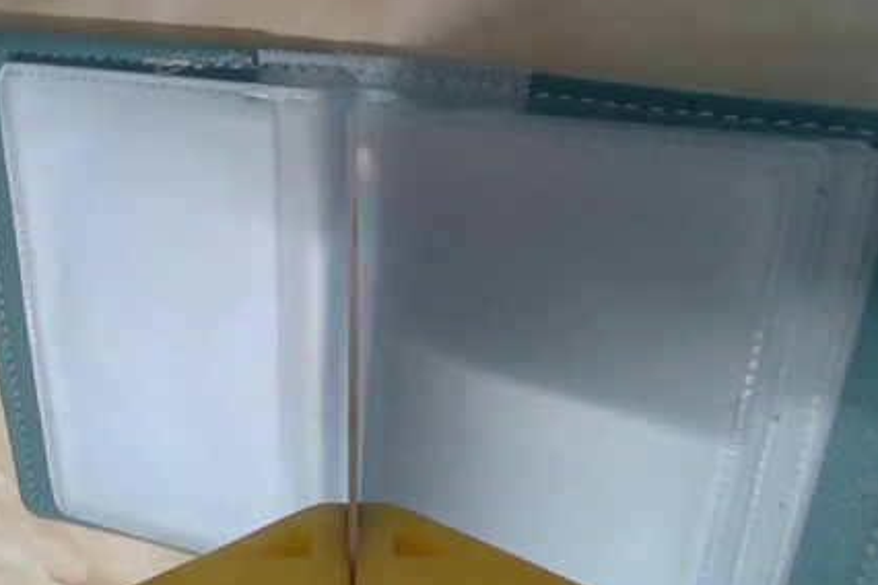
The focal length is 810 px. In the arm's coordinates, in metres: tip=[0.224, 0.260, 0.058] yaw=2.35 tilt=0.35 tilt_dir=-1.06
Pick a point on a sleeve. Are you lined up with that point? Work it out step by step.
Sleeve: pixel (580, 293)
Where the gripper would land: (444, 362)
Gap right in the image ≈ 0.020 m
Gap up in the image ≈ 0.015 m
Image right, in the arm's axes = (cos(yaw), sin(yaw)) = (cos(2.35), sin(2.35)) = (-0.703, 0.711)
Image up, in the arm's axes = (-sin(yaw), cos(yaw)) = (-0.711, -0.703)
Move = gap right × image right + gap up × image up = 0.020 × (-0.703, 0.711) + 0.015 × (-0.711, -0.703) = (-0.025, 0.004) m
Target = tip + move = (0.224, 0.260) + (-0.025, 0.004) = (0.199, 0.264) m
Distance to move = √((-0.025)² + 0.004²) = 0.025 m
Lined up (within 0.02 m)? 0.025 ≥ 0.02, so no
